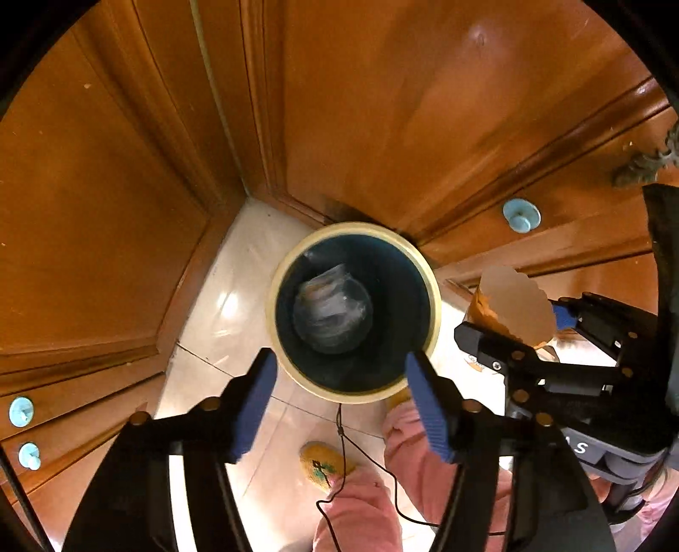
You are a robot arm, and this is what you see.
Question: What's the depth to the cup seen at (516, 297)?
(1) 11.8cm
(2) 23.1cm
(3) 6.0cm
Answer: (1) 11.8cm

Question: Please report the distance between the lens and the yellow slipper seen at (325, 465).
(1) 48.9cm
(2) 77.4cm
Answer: (1) 48.9cm

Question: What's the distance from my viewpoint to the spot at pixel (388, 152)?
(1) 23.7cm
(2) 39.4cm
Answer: (1) 23.7cm

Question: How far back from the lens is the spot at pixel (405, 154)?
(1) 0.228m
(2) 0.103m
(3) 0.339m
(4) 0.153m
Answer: (1) 0.228m

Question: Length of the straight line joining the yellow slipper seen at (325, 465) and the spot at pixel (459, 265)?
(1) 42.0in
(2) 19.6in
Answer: (2) 19.6in

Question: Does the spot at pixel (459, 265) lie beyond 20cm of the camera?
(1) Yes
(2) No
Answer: (1) Yes

